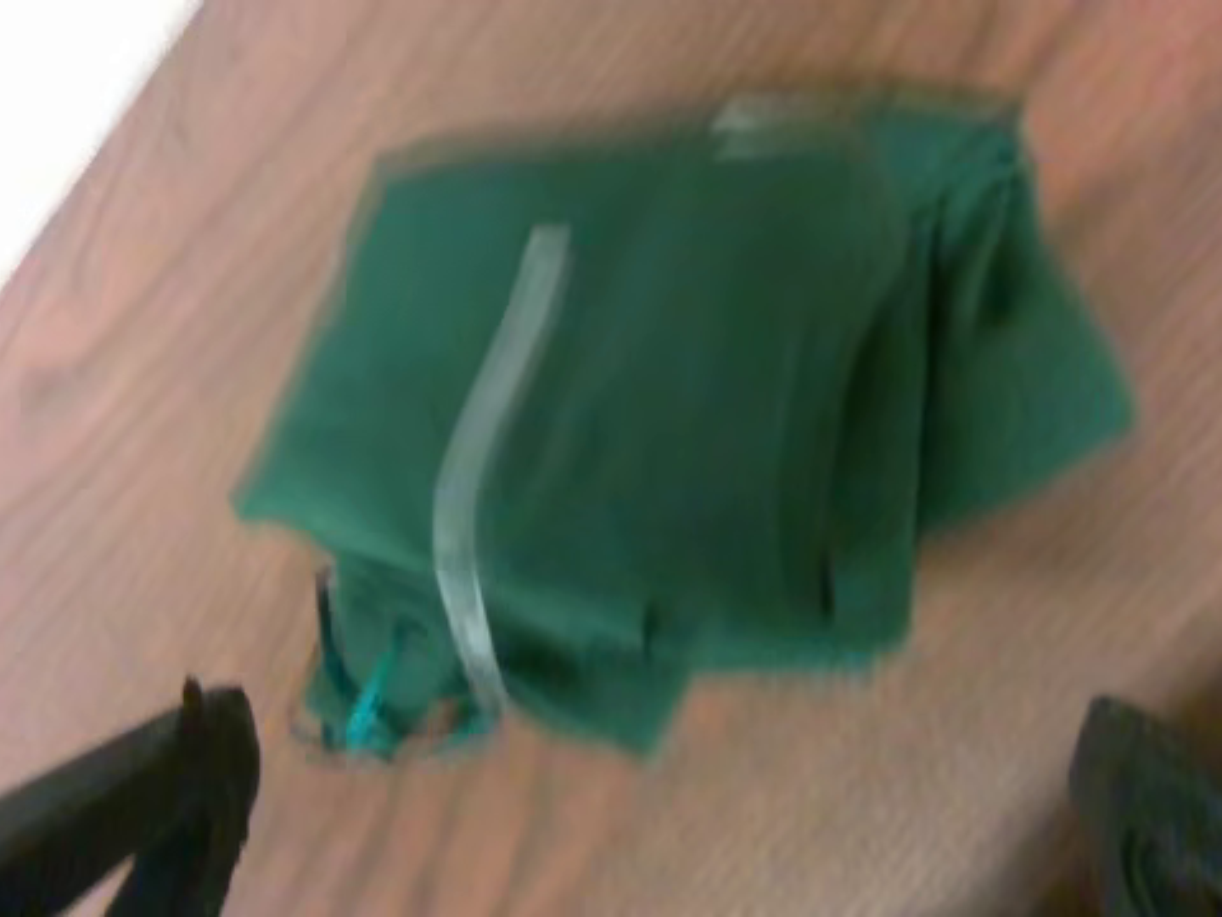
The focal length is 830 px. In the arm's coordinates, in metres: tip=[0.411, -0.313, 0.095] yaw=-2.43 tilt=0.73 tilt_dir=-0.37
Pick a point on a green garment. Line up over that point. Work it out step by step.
Green garment: at (821, 378)
Spot straight below the gripper: (842, 693)
Error right in the image: about 0.009 m, ignoring height (the point only appears left of the landing spot because of the viewpoint)
Error up in the image: about 0.058 m
Image right, in the arm's axes = (cos(yaw), sin(yaw)) = (cos(-2.43), sin(-2.43)) = (-0.757, -0.653)
Image up, in the arm's axes = (-sin(yaw), cos(yaw)) = (0.653, -0.757)
Move = error right * image right + error up * image up = 0.009 * (-0.757, -0.653) + 0.058 * (0.653, -0.757) = (0.031, -0.050) m
New position = tip + move = (0.411, -0.313) + (0.031, -0.050) = (0.442, -0.363) m
Distance to move = sqrt(0.031^2 + (-0.050)^2) = 0.059 m
Lined up already (within 0.02 m)? 0.059 >= 0.02, so no
